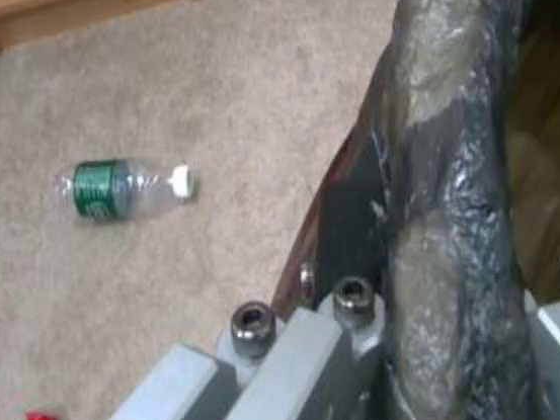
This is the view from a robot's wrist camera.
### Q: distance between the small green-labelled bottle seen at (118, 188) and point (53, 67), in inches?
13.5 inches

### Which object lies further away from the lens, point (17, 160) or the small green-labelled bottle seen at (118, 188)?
Point (17, 160)

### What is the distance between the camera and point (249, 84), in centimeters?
75.4 centimeters

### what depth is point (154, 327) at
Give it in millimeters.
582 millimeters

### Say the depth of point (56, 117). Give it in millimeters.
816 millimeters

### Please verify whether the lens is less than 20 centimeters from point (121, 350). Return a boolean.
False

